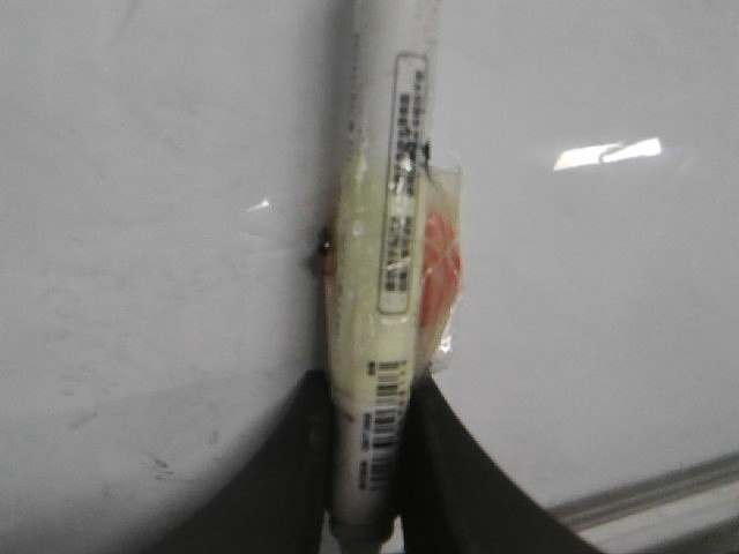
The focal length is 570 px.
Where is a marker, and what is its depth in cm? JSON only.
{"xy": [375, 266], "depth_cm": 8.8}
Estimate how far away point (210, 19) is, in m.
0.099
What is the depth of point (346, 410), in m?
0.092
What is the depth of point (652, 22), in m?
0.124
